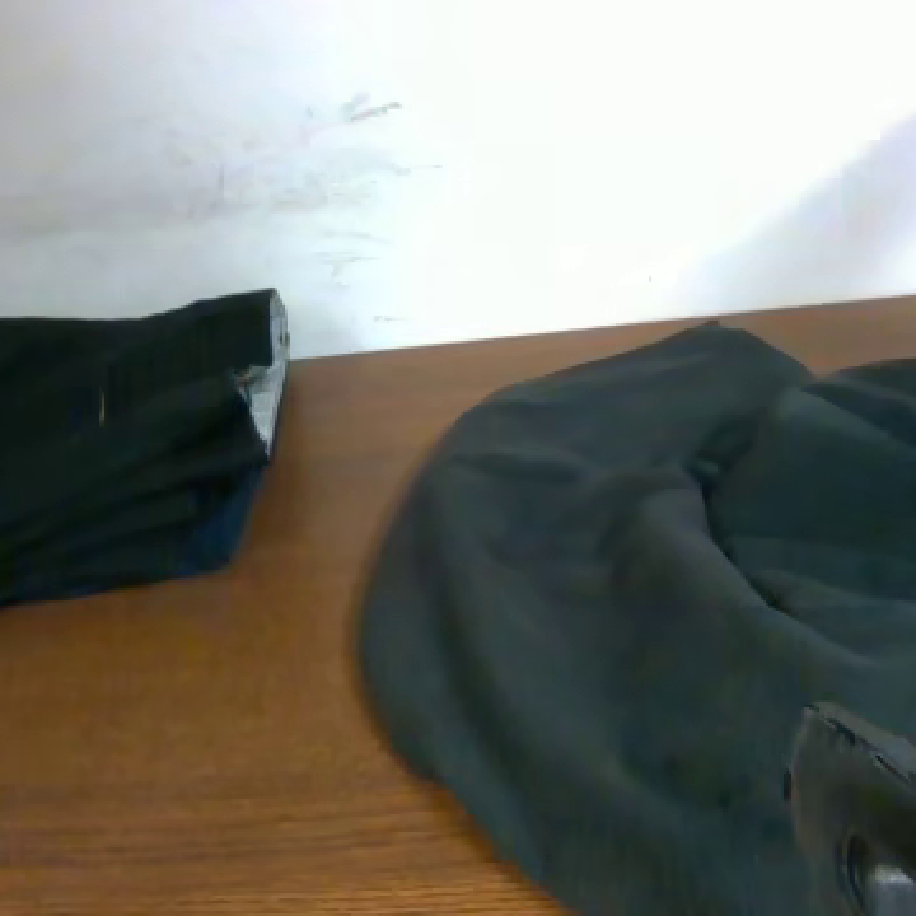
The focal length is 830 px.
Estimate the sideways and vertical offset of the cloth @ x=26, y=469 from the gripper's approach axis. 18.6 centimetres to the left / 11.5 centimetres down
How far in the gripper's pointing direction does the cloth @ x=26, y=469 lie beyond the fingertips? 30.0 centimetres
